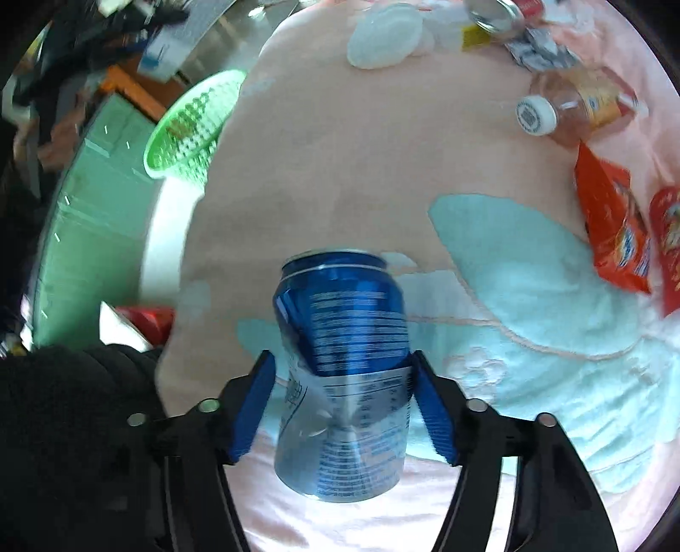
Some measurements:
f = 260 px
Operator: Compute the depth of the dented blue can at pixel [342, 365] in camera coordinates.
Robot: 9.2 centimeters
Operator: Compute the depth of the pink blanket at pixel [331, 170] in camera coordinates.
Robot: 19.0 centimeters
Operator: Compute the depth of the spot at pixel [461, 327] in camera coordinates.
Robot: 15.7 centimeters
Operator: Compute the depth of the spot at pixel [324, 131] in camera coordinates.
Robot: 19.5 centimeters
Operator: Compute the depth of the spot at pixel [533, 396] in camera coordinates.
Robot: 13.4 centimeters
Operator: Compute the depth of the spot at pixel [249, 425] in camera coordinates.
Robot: 7.7 centimeters
